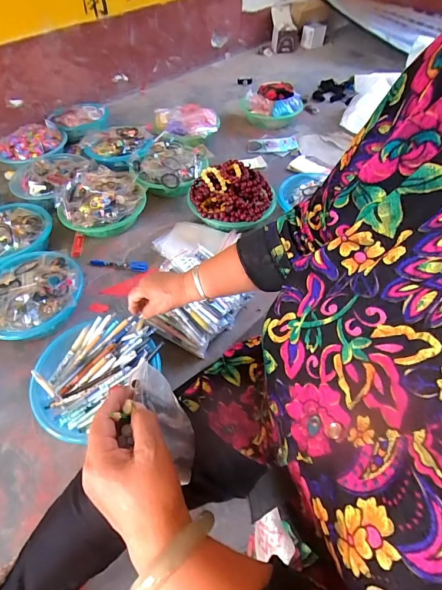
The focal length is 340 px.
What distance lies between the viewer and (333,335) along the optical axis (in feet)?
0.826

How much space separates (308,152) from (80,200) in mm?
797

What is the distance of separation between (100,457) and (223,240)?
685 millimetres

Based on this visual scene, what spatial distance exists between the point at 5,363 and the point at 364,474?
710 millimetres

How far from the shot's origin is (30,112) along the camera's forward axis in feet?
4.144

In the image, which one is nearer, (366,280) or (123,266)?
(366,280)

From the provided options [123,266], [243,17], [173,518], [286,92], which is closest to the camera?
[173,518]

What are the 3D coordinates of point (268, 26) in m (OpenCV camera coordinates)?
(0.281, -1.648, 2.013)

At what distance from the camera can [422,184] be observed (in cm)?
20.1

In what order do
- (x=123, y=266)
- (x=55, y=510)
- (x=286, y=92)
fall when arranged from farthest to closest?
(x=286, y=92) → (x=123, y=266) → (x=55, y=510)

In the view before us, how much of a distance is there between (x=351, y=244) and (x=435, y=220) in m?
0.059

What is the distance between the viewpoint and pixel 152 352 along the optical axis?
2.006 feet

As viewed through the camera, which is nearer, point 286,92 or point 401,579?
point 401,579

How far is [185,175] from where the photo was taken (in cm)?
98.8

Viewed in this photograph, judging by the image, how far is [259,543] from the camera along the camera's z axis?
0.512 metres

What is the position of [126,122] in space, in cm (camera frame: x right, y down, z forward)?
(-39.8, -72.3, 134.2)

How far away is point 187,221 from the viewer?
93.5 centimetres

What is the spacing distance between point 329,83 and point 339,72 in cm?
50.7

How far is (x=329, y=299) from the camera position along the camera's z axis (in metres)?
0.254

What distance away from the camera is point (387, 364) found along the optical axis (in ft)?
0.723

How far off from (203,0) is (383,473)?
1.942 meters

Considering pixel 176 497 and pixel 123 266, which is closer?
pixel 176 497

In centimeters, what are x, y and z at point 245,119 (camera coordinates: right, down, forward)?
(9.1, -72.2, 136.1)
